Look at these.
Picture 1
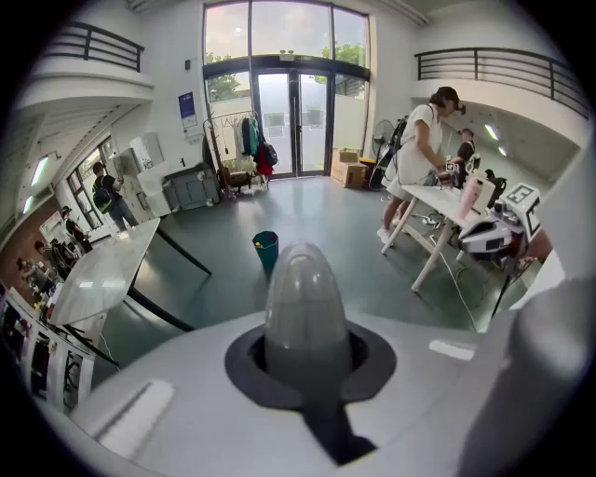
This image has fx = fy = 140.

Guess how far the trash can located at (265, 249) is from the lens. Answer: ~1.09 meters.
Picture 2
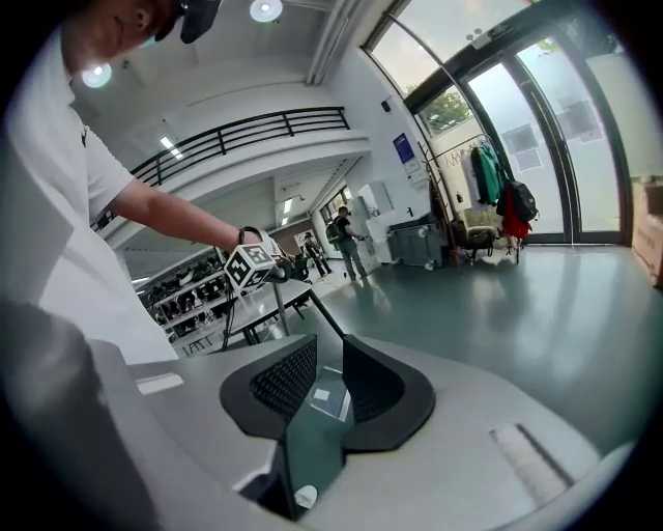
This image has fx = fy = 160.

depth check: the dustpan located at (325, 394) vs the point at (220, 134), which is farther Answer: The point at (220, 134).
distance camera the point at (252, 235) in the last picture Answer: ~0.36 meters.
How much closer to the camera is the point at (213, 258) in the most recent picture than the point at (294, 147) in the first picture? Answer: 0.39 meters.
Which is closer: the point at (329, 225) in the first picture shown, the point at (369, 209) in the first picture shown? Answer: The point at (329, 225) in the first picture shown.
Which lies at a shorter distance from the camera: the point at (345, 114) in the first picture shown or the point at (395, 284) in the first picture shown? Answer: The point at (395, 284) in the first picture shown.
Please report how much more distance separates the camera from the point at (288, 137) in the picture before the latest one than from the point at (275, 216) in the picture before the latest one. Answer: ~0.62 meters.
